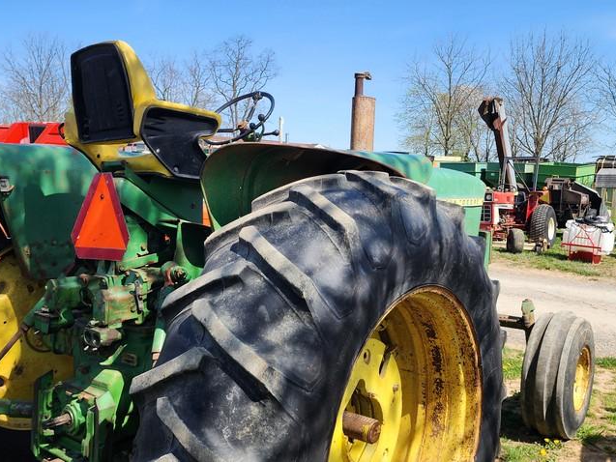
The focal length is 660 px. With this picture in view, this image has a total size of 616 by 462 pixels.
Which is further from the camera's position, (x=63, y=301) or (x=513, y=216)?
(x=513, y=216)

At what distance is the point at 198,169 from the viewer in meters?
2.86

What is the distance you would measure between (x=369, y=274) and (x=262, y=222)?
32cm

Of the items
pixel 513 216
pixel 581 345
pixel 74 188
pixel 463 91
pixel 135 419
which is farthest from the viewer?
pixel 463 91

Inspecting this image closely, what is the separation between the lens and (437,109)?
3149cm

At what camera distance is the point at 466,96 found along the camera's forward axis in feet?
102

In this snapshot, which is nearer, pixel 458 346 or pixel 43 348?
pixel 458 346

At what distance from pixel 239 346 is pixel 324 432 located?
14.2 inches

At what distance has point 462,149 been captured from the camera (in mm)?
35967

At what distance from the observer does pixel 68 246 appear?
2903mm

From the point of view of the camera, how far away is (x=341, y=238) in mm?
1745

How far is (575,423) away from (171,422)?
3401 millimetres

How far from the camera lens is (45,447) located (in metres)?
2.37

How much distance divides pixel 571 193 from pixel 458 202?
15.6 m

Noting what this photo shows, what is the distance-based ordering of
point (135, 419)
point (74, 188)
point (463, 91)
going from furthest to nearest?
point (463, 91), point (74, 188), point (135, 419)

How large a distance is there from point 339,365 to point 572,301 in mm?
8756

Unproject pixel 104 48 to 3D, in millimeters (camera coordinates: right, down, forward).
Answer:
(-797, -716, 2539)

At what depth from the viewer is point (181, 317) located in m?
1.63

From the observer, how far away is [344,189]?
194cm

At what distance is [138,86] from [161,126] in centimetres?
19

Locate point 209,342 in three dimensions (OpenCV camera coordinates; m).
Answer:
(-0.23, 0.27, 1.55)

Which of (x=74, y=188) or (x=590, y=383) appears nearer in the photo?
(x=74, y=188)

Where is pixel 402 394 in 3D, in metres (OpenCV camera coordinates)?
(0.37, 0.64, 2.59)
